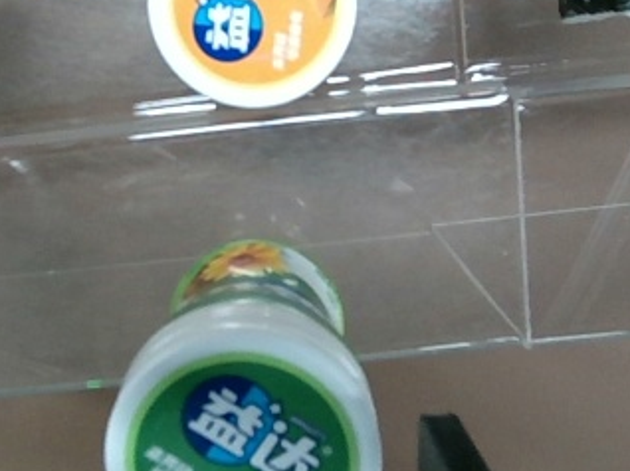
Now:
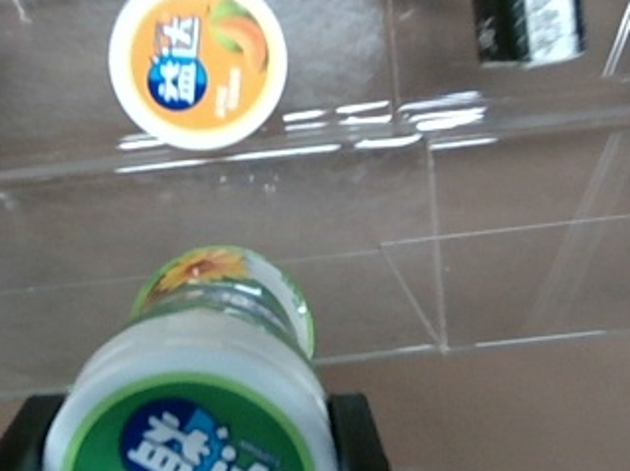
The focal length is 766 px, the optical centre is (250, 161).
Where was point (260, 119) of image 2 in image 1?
[323, 73]
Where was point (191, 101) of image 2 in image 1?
[244, 50]
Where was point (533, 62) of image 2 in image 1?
out of view
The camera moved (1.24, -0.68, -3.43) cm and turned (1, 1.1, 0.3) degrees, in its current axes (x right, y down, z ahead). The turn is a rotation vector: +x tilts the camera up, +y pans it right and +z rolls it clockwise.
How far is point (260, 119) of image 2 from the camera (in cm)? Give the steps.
Same point in image 1: (323, 73)
Lens distortion: small
With the camera's turn undone = (323, 73) rotated by (-1, -1.1, -0.3) degrees = (308, 86)
Disparity in x = 308 - 260 = 48 px
Pixels from centre = 308 - 250 = 58 px
Depth = (focal length * move right - pixels from centre * move ahead) / disparity = (766 * 1.24 - 58 * (-3.43)) / 48 = (949.84 - (-198.94)) / 48 = 1148.78 / 48 = 23.9 cm
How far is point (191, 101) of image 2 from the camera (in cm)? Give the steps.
Same point in image 1: (244, 50)
Lens distortion: small
With the camera's turn undone = (244, 50) rotated by (-1, -1.1, -0.3) degrees = (229, 64)
Disparity in x = 229 - 191 = 38 px
Pixels from centre = 229 - 250 = -21 px
Depth = (focal length * move right - pixels from centre * move ahead) / disparity = (766 * 1.24 - (-21) * (-3.43)) / 38 = (949.84 - 72.03) / 38 = 877.81 / 38 = 23.1 cm
